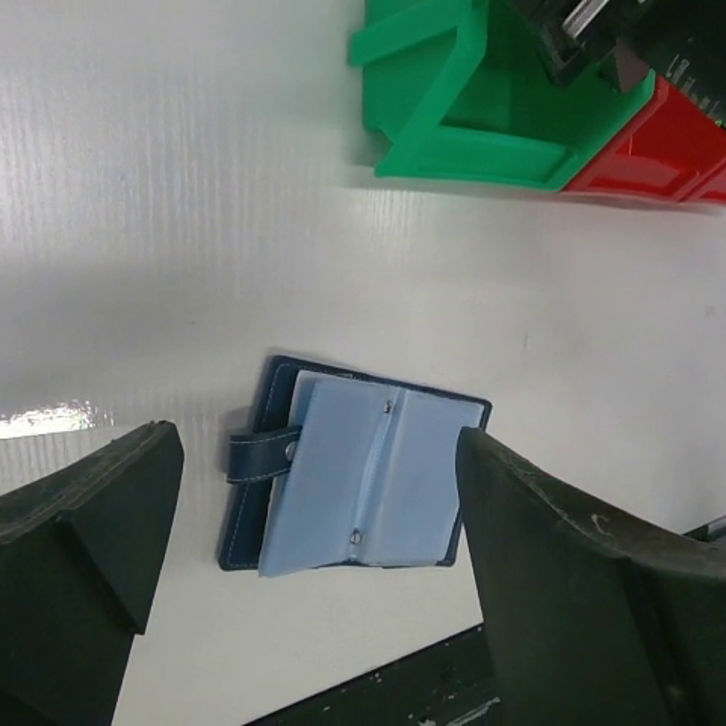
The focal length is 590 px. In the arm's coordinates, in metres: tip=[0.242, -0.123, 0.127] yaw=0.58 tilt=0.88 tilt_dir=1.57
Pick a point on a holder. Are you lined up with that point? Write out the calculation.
Holder: at (316, 454)
Spot straight below the gripper: (169, 361)
Error right in the image ≈ 0.061 m
Error up in the image ≈ -0.046 m
Image right, in the arm's axes = (cos(yaw), sin(yaw)) = (cos(0.58), sin(0.58)) = (0.836, 0.548)
Image up, in the arm's axes = (-sin(yaw), cos(yaw)) = (-0.548, 0.836)
Move = error right · image right + error up · image up = 0.061 · (0.836, 0.548) + (-0.046) · (-0.548, 0.836) = (0.076, -0.005) m
Goal = tip + move = (0.242, -0.123) + (0.076, -0.005) = (0.318, -0.128) m
Distance to move = √(0.076² + (-0.005)²) = 0.076 m
Lined up (within 0.02 m)? 0.076 ≥ 0.02, so no
